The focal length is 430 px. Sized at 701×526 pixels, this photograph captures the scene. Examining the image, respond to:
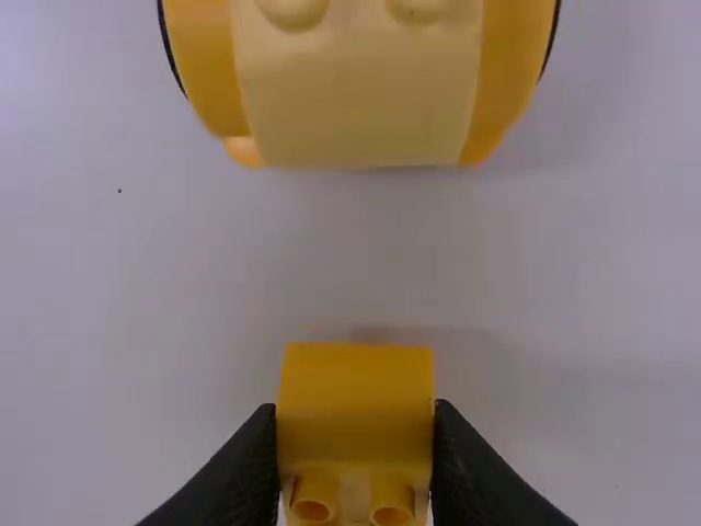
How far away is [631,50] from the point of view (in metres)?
0.086

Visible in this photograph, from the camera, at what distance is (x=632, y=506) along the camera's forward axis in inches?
4.91

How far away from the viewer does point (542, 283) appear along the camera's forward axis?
10.3cm

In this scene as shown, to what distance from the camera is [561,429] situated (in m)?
0.117

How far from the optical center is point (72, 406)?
122mm

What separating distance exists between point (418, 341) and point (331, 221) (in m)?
0.038

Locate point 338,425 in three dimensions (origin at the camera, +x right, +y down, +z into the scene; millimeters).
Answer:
(-3, 31, 85)

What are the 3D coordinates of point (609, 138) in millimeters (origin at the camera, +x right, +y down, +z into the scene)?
(56, -28, 92)

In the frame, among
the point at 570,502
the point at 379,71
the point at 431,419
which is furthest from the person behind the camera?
the point at 570,502

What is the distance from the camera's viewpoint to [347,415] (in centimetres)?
8.5

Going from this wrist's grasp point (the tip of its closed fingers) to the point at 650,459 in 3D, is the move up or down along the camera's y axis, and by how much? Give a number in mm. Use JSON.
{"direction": "down", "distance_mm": 19}

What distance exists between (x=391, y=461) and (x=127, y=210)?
0.082 meters

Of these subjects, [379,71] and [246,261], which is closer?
[379,71]

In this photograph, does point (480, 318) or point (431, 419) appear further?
point (480, 318)

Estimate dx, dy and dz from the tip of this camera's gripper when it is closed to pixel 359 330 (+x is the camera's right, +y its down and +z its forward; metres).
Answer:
(0.001, -0.019, 0.015)

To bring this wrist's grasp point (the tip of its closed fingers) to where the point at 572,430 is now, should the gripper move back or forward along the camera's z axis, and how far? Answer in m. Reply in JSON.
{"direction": "forward", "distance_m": 0.022}

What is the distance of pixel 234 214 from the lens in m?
0.101

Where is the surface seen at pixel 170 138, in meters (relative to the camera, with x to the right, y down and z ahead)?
(-0.041, -0.029, 0.096)

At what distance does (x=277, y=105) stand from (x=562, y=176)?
2.64 inches

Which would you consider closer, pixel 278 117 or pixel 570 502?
pixel 278 117

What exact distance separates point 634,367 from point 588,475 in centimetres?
3.6

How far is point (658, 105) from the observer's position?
0.089 metres

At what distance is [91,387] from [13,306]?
0.096 ft

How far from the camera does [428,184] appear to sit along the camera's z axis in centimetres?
9.7

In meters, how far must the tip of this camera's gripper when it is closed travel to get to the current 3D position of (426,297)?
0.035

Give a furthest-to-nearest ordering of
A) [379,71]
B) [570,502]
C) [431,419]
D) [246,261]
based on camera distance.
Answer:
[570,502], [246,261], [431,419], [379,71]

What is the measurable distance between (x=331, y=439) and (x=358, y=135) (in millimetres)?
58
